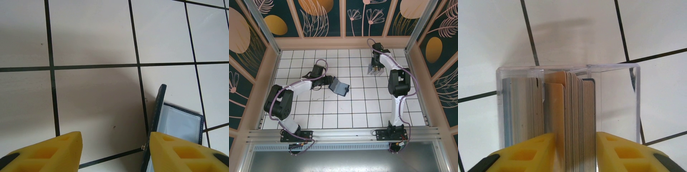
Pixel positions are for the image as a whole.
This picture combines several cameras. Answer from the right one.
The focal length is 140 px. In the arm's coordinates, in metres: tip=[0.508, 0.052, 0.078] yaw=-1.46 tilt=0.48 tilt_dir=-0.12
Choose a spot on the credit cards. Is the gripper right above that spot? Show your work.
Credit cards: at (576, 104)
Spot straight below the gripper: (575, 139)
Error right in the image ≈ 0.000 m
Error up in the image ≈ 0.025 m
Image right, in the arm's axes = (cos(yaw), sin(yaw)) = (cos(-1.46), sin(-1.46)) = (0.111, -0.994)
Image up, in the arm's axes = (-sin(yaw), cos(yaw)) = (0.994, 0.111)
Move = error right × image right + error up × image up = 0.000 × (0.111, -0.994) + 0.025 × (0.994, 0.111) = (0.025, 0.003) m
Target = tip + move = (0.508, 0.052) + (0.025, 0.003) = (0.533, 0.055) m
Length of the move = √(0.025² + 0.003²) = 0.025 m
Lined up (within 0.02 m)? 0.025 ≥ 0.02, so no
